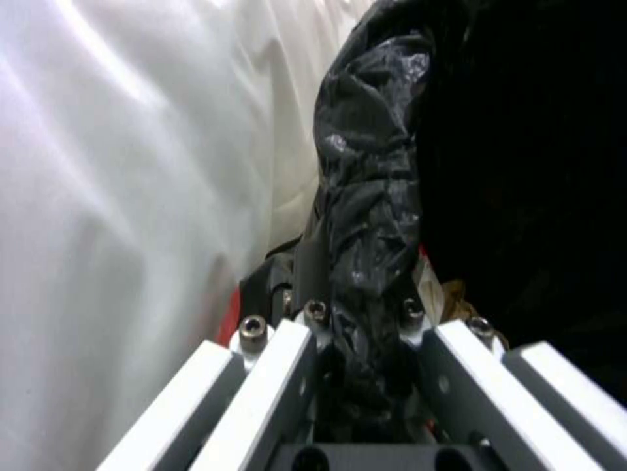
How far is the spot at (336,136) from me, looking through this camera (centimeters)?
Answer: 11.5cm
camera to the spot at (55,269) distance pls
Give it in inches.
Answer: 3.7in
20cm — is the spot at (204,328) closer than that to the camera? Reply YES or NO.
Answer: YES
